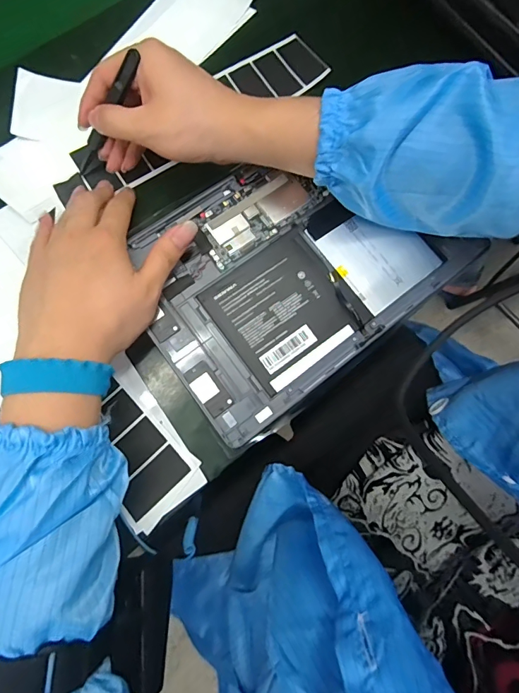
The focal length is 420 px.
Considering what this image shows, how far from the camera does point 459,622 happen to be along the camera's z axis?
0.231m

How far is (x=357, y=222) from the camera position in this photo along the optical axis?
32.4cm

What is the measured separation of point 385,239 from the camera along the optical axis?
0.322 meters

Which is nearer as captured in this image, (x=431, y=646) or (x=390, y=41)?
(x=431, y=646)

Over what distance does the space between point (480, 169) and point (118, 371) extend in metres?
0.275

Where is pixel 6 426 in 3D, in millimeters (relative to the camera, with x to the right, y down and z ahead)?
(-141, 43, 227)

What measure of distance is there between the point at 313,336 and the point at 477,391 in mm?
134

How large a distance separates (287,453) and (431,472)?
22.5cm

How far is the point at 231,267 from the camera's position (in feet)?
1.012

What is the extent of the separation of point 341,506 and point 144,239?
0.292 m

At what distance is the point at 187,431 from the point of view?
0.312 m

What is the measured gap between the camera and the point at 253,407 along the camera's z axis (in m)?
0.296

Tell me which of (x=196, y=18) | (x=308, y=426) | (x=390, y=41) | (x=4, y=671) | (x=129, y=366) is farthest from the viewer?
(x=308, y=426)

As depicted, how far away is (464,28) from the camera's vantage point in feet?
1.218

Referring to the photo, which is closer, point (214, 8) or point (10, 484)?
point (10, 484)

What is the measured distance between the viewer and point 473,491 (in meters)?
0.321

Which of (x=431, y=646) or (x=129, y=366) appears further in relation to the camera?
(x=129, y=366)

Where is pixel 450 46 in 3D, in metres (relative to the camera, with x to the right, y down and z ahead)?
(0.185, -0.294, 0.393)

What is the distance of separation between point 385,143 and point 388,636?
26.4 centimetres

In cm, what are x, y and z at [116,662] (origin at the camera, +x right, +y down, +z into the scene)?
(-8.3, 17.9, 25.2)

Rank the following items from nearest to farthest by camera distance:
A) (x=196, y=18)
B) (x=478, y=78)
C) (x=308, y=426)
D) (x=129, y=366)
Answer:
1. (x=478, y=78)
2. (x=129, y=366)
3. (x=196, y=18)
4. (x=308, y=426)

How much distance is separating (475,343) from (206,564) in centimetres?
91.0

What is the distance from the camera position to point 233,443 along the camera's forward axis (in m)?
0.286
